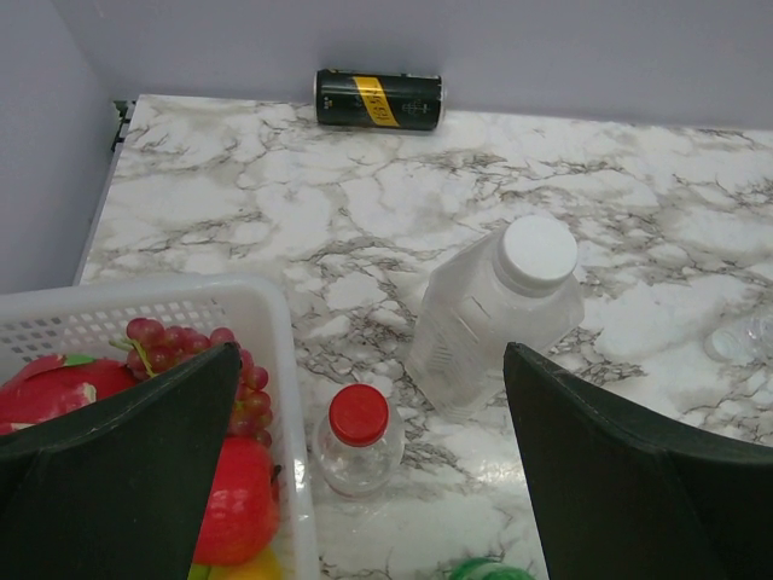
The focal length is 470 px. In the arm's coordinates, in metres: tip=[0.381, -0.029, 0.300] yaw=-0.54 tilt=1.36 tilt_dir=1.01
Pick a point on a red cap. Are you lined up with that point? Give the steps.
Red cap: pixel (358, 407)
Spot straight below the gripper: (360, 427)
Error right in the image ≈ -0.002 m
Error up in the image ≈ 0.011 m
Image right, in the arm's axes = (cos(yaw), sin(yaw)) = (cos(-0.54), sin(-0.54)) = (0.858, -0.514)
Image up, in the arm's axes = (-sin(yaw), cos(yaw)) = (0.514, 0.858)
Move = error right × image right + error up × image up = -0.002 × (0.858, -0.514) + 0.011 × (0.514, 0.858) = (0.004, 0.010) m
Target = tip + move = (0.381, -0.029) + (0.004, 0.010) = (0.385, -0.019) m
Length of the move = √(0.004² + 0.010²) = 0.011 m
Lined up (within 0.02 m)? 0.011 < 0.02, so yes
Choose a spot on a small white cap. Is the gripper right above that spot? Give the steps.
Small white cap: pixel (538, 247)
Spot straight below the gripper: (360, 427)
Error right in the image ≈ 0.083 m
Error up in the image ≈ 0.077 m
Image right, in the arm's axes = (cos(yaw), sin(yaw)) = (cos(-0.54), sin(-0.54)) = (0.858, -0.514)
Image up, in the arm's axes = (-sin(yaw), cos(yaw)) = (0.514, 0.858)
Move = error right × image right + error up × image up = 0.083 × (0.858, -0.514) + 0.077 × (0.514, 0.858) = (0.111, 0.023) m
Target = tip + move = (0.381, -0.029) + (0.111, 0.023) = (0.492, -0.006) m
Length of the move = √(0.111² + 0.023²) = 0.113 m
Lined up (within 0.02 m)? 0.113 ≥ 0.02, so no
